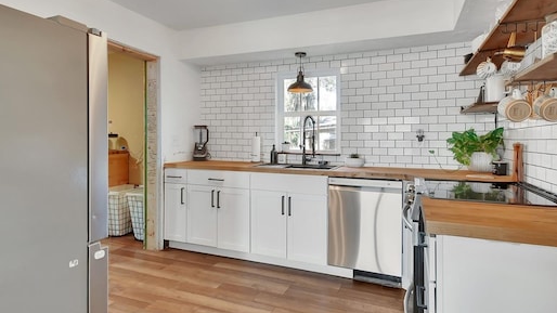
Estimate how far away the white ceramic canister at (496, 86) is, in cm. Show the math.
Edges: (496, 73), (496, 102)
True size ≈ 18.1 cm
Size in the image = 102 - 73 = 29 px
Focal length ≈ 310 px
Depth = focal length · true size / size in the image = 310 · 18.1 / 29 = 193.5 cm
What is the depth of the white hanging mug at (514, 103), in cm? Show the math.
Edges: (506, 96), (524, 121)
True size ≈ 15.1 cm
Size in the image = √((524 - 506)² + (121 - 96)²) = 31 px
Depth = focal length · true size / size in the image = 310 · 15.1 / 31 = 151.0 cm
